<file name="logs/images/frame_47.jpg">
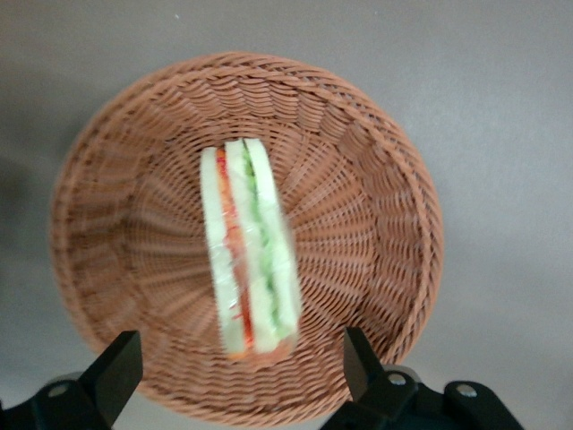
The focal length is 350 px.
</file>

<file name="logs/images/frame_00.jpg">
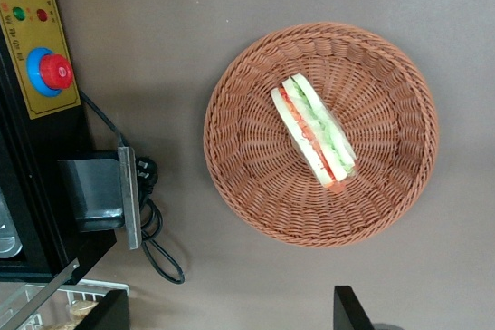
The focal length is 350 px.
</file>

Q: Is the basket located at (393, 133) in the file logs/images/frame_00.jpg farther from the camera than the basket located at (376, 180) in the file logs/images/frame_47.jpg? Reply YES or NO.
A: YES
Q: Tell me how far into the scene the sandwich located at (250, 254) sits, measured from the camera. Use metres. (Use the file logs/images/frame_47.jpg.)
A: approx. 0.206 m
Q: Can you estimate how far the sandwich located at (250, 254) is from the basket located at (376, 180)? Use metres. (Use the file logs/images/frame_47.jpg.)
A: approx. 0.122 m
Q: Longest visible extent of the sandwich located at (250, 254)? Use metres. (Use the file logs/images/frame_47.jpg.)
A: approx. 0.140 m
